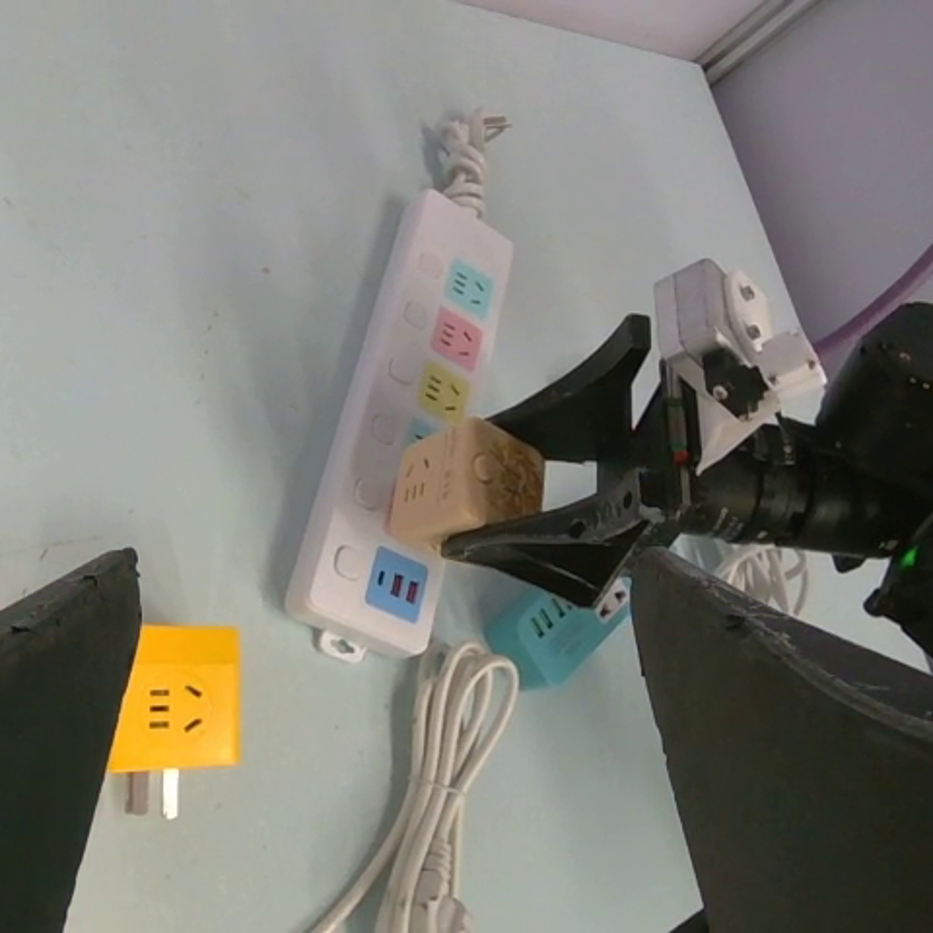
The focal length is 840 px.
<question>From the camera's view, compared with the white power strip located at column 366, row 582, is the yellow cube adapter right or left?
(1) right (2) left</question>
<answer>(2) left</answer>
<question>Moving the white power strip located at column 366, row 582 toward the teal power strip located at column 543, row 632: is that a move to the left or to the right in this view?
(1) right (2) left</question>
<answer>(1) right</answer>
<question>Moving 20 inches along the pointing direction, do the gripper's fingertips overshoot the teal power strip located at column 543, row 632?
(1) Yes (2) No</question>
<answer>(1) Yes</answer>
